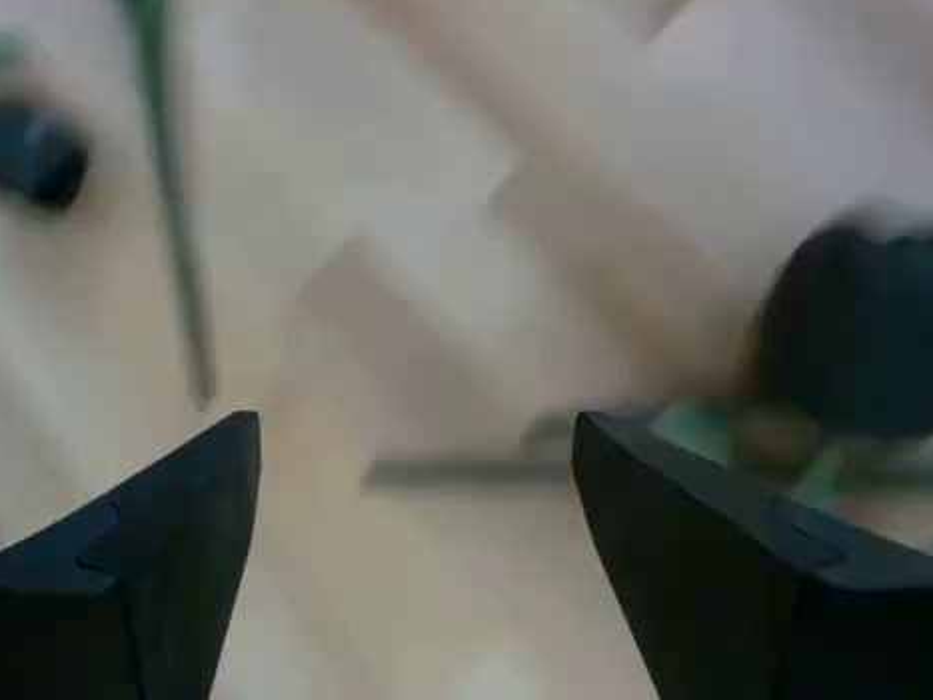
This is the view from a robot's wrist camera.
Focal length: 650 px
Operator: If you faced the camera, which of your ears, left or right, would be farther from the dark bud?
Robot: right
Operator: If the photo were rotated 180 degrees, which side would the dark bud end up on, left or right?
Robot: left
